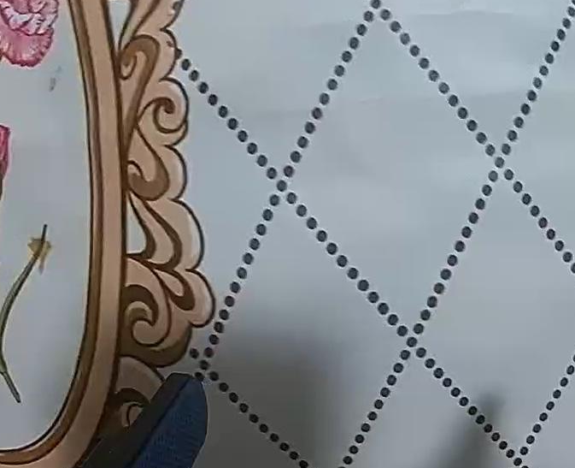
[request] From where this photo was taken, how far away is the tablecloth near (496, 81)?
[reply] 15.4cm
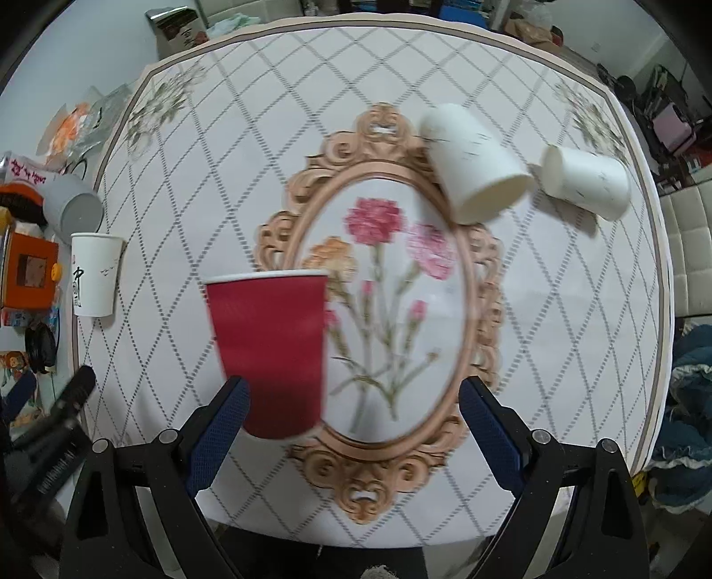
[request] From where this photo was taken, how far away is the table near (556, 276)?
[reply] 21.6cm
